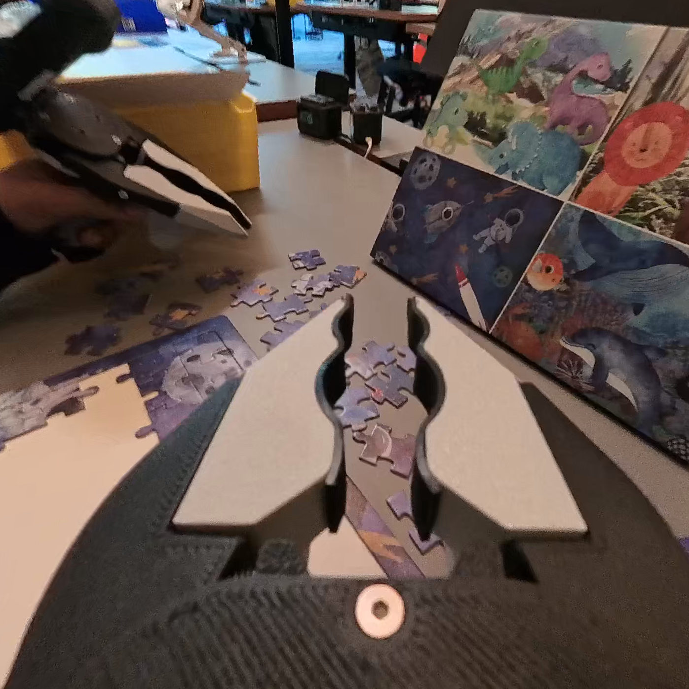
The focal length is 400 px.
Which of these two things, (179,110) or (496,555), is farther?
(179,110)

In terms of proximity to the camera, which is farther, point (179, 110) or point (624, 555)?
point (179, 110)

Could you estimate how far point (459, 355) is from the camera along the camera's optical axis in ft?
0.327

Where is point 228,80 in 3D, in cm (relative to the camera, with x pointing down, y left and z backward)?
(-25.6, 10.8, -39.4)

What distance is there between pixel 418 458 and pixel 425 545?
15.0cm

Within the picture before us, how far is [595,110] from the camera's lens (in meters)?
0.250

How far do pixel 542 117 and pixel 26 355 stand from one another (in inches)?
16.23

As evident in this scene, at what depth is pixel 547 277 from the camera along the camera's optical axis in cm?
27.4

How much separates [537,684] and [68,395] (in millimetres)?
311

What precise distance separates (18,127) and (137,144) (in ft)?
0.244

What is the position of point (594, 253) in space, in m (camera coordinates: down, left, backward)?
(-0.062, -0.172, -0.252)

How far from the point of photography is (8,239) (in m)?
0.320

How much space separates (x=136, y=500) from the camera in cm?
7.2

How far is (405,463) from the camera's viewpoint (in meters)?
0.232

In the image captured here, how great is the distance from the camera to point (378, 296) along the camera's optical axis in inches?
13.99

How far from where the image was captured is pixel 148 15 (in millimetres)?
1639

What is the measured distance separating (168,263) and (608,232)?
1.235 feet

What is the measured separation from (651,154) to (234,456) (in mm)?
296

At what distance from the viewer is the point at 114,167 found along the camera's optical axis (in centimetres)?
30.5

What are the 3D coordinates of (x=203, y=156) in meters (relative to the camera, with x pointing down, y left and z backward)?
(-0.219, 0.158, -0.477)
